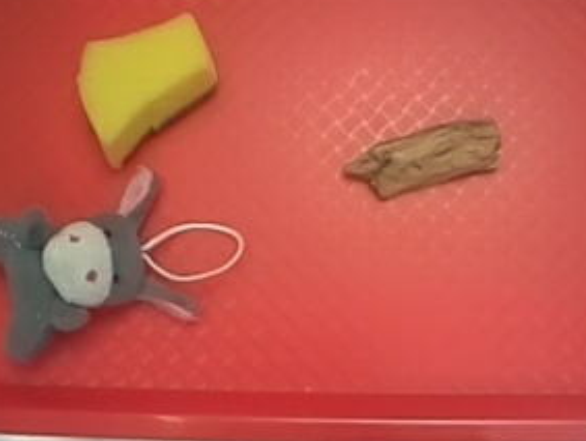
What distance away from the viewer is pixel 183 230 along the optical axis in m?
0.312

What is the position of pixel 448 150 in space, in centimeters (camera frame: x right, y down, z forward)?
(6.9, -3.2, 30.4)

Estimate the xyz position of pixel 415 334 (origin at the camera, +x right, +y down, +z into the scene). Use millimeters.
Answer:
(54, 51, 302)

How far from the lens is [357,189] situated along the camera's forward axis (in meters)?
0.311

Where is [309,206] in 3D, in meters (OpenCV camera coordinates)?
(0.007, -0.007, 0.311)

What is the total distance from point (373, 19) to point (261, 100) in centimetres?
6.5

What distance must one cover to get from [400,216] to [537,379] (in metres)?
0.095

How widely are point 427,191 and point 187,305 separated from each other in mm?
119

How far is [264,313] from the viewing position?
308mm

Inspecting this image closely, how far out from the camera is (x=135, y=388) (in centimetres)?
30.9

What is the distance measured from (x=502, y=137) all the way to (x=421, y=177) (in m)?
0.043

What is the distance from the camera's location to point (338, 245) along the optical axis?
30.8 cm

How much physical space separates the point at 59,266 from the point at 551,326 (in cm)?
21.7

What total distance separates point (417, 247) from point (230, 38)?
130mm

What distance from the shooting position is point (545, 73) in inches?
12.19

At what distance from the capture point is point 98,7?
1.081 ft

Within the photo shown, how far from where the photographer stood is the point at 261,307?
30.8 centimetres

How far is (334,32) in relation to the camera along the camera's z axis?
319 mm
